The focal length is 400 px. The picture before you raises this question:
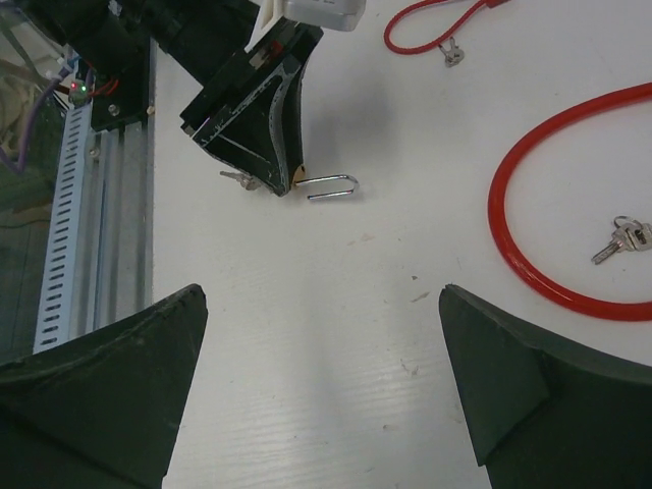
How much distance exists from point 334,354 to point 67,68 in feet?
1.71

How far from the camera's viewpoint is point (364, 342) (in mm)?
304

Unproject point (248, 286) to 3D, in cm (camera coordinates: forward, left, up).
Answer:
(34.4, 6.9, -3.4)

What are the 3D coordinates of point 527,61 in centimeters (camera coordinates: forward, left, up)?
(36.7, -18.7, 17.4)

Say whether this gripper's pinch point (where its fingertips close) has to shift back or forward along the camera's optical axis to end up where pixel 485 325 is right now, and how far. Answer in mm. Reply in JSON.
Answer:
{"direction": "back", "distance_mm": 41}

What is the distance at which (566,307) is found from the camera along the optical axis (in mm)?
277

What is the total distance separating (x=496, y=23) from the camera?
39.2cm

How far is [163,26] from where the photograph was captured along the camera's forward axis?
24.9cm

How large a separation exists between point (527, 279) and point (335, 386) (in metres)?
0.16

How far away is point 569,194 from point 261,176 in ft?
0.81

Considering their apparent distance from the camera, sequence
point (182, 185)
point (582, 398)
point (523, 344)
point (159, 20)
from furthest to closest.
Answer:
point (182, 185) → point (159, 20) → point (523, 344) → point (582, 398)

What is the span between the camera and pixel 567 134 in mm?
331

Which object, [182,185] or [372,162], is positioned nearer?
[372,162]

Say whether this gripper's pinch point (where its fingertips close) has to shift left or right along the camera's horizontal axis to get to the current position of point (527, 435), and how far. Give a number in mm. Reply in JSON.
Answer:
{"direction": "right", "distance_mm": 46}

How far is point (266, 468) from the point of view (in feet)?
0.94

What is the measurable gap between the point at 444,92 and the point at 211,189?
0.24 metres

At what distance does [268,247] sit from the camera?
0.35m

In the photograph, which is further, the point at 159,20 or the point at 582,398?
the point at 159,20

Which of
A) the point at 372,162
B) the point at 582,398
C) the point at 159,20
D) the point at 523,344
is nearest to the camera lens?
the point at 582,398

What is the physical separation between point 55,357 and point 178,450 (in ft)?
0.88

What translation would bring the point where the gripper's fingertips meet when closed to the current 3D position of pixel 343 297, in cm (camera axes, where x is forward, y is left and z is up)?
(17.2, -1.5, -2.3)

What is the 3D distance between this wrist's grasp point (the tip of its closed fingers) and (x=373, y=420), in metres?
0.17

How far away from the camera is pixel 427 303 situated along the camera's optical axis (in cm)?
30.5

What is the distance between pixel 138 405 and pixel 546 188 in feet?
1.07

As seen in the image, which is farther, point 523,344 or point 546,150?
point 546,150

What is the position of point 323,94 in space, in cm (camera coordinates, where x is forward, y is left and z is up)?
(40.7, 0.4, 15.8)

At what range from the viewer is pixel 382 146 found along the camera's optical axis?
0.37m
